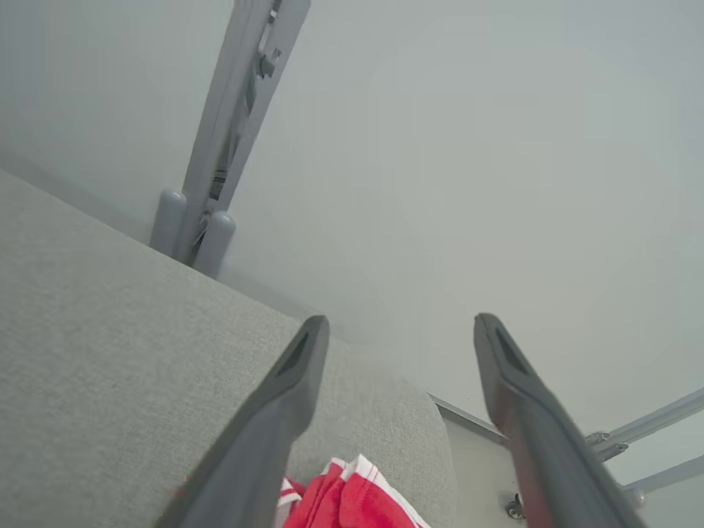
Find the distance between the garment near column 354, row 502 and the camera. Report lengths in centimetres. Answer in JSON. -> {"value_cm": 21.0}
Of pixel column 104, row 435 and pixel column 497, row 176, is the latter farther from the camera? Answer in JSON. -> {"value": true}
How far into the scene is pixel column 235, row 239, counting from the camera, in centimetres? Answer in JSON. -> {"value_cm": 64.9}
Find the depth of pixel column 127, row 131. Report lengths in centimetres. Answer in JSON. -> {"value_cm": 55.5}
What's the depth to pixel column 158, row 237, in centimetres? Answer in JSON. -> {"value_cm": 64.3}
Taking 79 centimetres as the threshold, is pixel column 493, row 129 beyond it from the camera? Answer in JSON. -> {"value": false}
